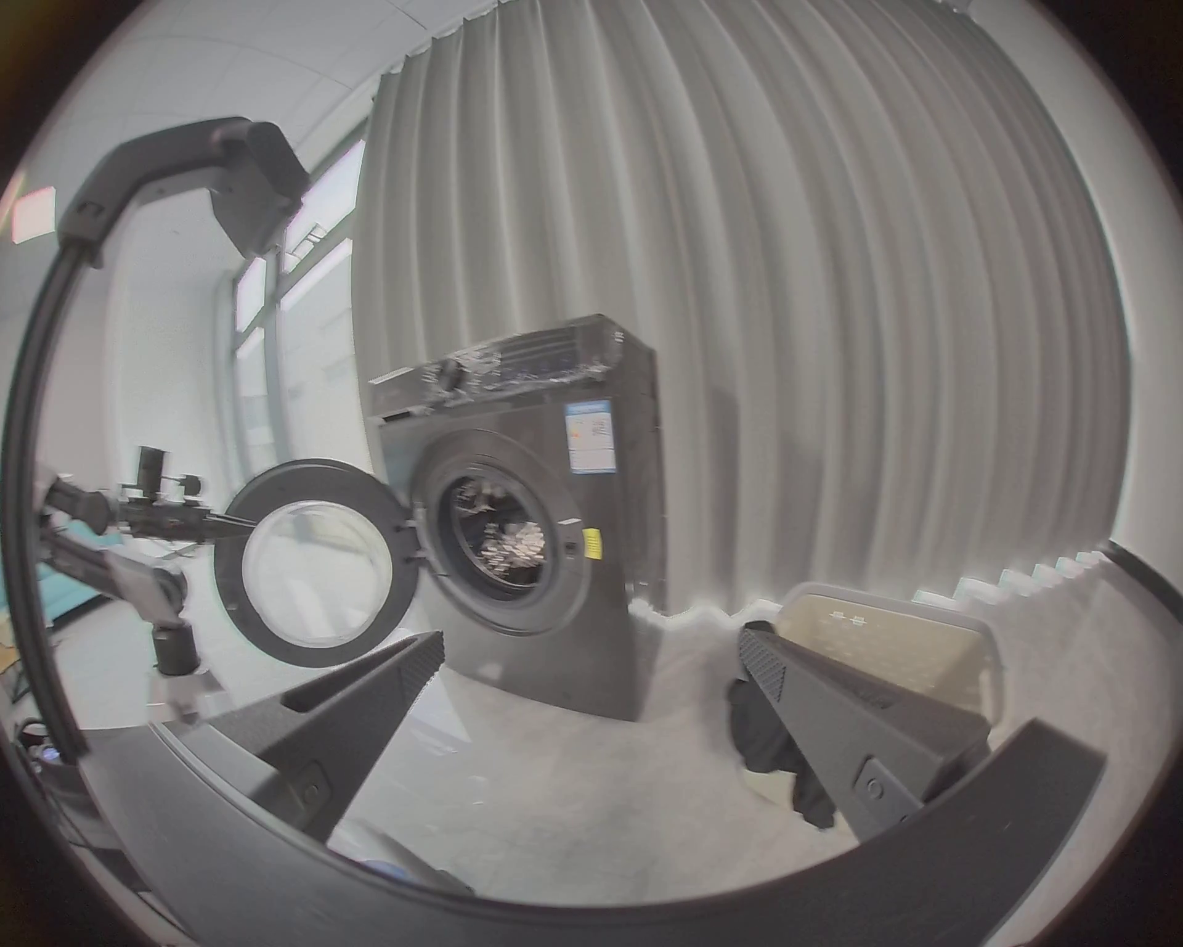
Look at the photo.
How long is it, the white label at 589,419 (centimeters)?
Around 10.8 cm long.
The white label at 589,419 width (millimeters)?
Close to 72 mm.
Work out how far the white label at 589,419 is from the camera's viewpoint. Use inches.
Roughly 18.8 in from the viewpoint.
